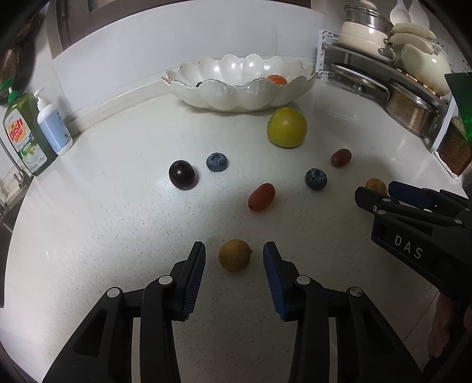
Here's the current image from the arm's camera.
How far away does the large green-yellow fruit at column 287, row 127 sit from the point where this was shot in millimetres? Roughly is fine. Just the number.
179
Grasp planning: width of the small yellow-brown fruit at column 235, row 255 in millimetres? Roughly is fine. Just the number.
21
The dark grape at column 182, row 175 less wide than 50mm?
Yes.
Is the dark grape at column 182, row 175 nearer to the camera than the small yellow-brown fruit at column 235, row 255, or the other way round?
small yellow-brown fruit
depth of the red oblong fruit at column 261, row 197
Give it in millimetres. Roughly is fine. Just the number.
150
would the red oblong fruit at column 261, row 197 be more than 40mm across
No.
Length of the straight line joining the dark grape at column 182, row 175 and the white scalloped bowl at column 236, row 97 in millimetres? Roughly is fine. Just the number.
136
